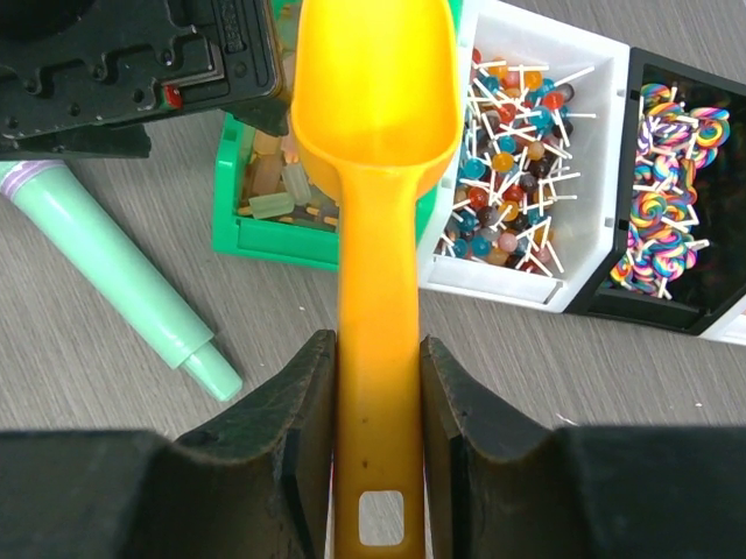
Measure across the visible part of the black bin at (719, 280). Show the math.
Physical size ≈ 18.2 cm
Opposite edges: (655, 326), (717, 76)
Apparent size = √((717 − 655)² + (326 − 76)²) = 258 px
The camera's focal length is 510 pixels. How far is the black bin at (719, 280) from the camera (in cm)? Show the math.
Distance from the camera = focal length × physical size / apparent size = 510 × 18.2 / 258 = 36.0 cm
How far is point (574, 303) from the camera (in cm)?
35.2
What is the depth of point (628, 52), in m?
0.33
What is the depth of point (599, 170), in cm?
32.9
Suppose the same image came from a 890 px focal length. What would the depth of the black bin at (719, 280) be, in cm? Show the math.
Distance from the camera = focal length × physical size / apparent size = 890 × 18.2 / 258 = 62.8 cm
